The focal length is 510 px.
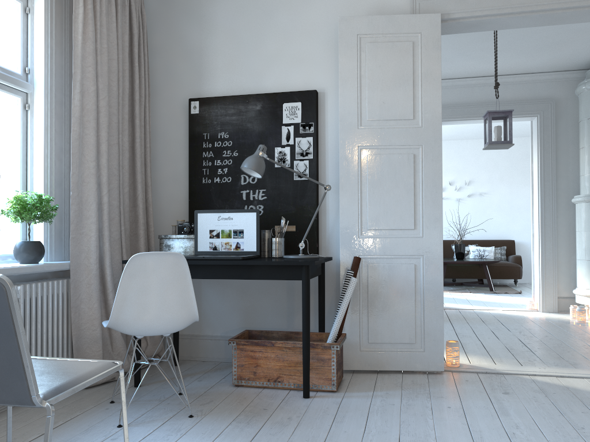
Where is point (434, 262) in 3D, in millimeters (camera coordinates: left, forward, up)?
(-905, 3308, -210)

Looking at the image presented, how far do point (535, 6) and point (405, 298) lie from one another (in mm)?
2041

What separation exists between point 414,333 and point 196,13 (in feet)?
9.09

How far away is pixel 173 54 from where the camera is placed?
12.5 feet

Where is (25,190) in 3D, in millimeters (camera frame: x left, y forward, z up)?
(1586, 3001, 236)

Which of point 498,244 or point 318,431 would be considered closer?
point 318,431

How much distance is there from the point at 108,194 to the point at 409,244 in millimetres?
1927

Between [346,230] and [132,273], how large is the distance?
57.6 inches

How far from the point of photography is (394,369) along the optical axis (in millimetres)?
3314

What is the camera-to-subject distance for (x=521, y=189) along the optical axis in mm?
9820

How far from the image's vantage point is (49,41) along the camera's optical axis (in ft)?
10.0

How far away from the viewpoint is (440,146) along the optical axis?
3.32m

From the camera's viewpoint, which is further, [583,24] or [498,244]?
[498,244]

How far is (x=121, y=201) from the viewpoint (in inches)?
131

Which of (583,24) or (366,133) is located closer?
(366,133)

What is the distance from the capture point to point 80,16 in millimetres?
2982

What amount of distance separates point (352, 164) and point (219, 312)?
1428 millimetres

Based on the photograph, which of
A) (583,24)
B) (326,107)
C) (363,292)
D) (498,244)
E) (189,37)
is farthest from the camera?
(498,244)

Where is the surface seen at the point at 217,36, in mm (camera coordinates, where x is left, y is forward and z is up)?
(568, 3742, 1421)

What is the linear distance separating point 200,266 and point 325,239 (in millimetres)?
968

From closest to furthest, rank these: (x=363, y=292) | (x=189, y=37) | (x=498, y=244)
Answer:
(x=363, y=292)
(x=189, y=37)
(x=498, y=244)

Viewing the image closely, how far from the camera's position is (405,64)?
3.34 metres

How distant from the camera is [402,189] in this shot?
3327mm
